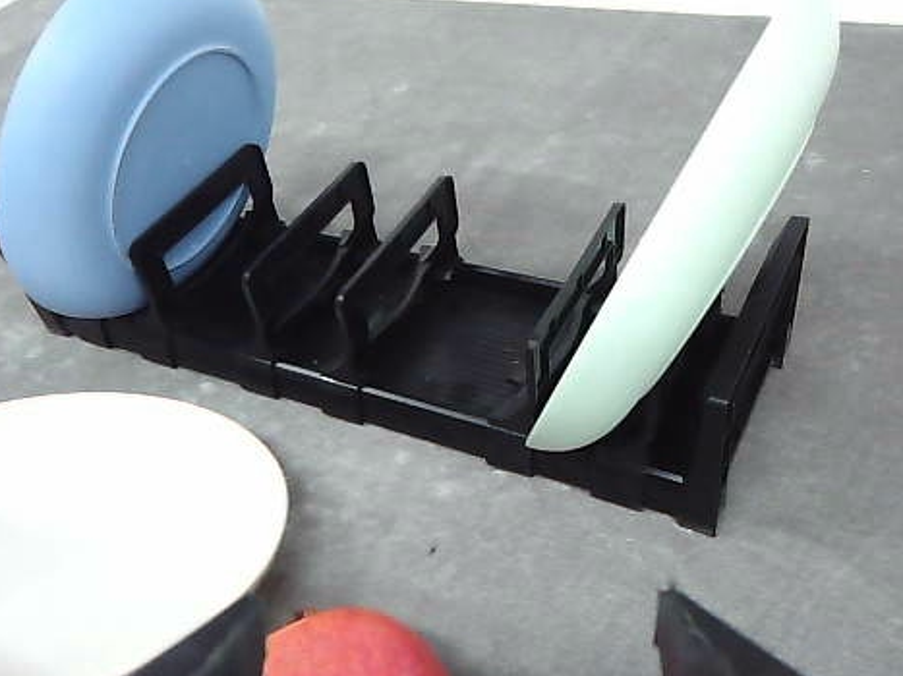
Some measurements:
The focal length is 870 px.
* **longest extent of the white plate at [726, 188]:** 164 mm.
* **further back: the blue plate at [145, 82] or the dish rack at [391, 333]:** The dish rack.
